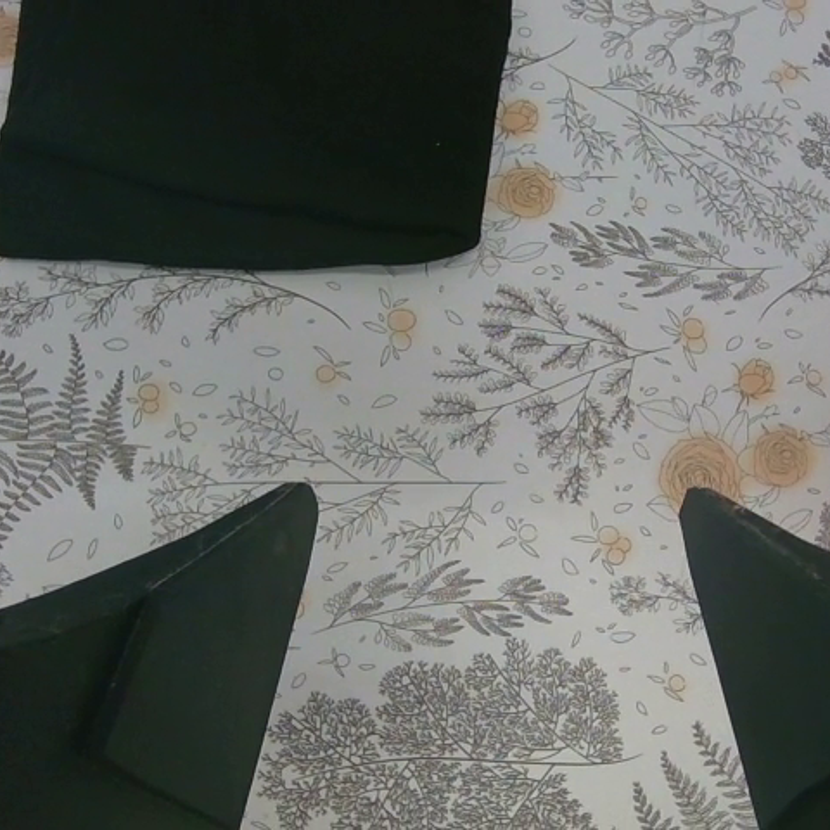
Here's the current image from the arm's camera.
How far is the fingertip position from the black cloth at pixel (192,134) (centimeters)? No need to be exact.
25 cm.
